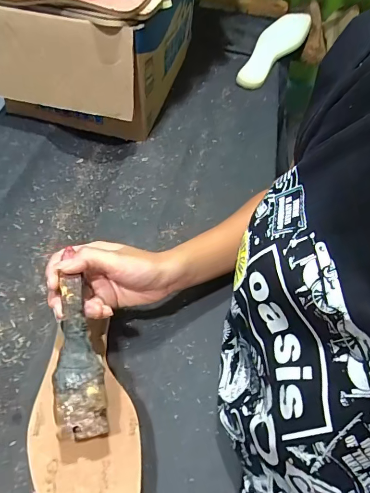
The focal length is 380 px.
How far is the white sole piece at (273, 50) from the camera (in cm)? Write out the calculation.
Endpoints: (307, 13), (237, 84)
Real span ≈ 19.6 cm
Apparent span = √((307 - 237)² + (84 - 13)²) = 100 px
Depth = focal length · real span / apparent span = 380 · 19.6 / 100 = 74.5 cm
